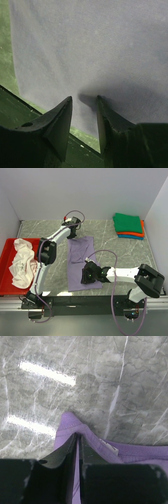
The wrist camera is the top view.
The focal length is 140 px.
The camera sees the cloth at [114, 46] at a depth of 122 mm.
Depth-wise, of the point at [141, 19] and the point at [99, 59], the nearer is the point at [141, 19].
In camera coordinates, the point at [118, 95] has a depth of 141 mm.
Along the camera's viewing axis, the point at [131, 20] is 107 mm out.
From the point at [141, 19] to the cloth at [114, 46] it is 30 mm.
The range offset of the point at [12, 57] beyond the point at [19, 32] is 30 mm.
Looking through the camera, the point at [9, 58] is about 213 mm away.
